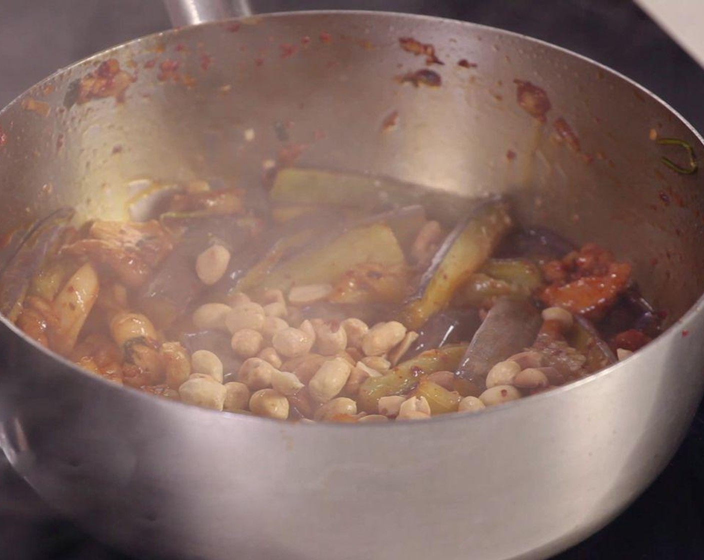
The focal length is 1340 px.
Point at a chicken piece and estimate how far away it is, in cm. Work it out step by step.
Position in the image: (124, 248)
Edge pixels: (64, 246), (170, 251)
Size in pixels = √((170 − 64)² + (251 − 246)²) = 106 px
True size ≈ 3.4 cm
Distance = focal length × true size / size in pixels = 1340 × 3.4 / 106 = 43.0 cm
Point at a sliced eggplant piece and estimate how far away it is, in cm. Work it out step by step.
Position in the image: (361, 192)
Edge pixels: (274, 182), (471, 205)
Size in pixels = √((471 − 274)² + (205 − 182)²) = 198 px
True size ≈ 6.9 cm
Distance = focal length × true size / size in pixels = 1340 × 6.9 / 198 = 46.7 cm
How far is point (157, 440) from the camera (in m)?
0.297
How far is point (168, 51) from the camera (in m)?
0.437
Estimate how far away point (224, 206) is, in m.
0.459
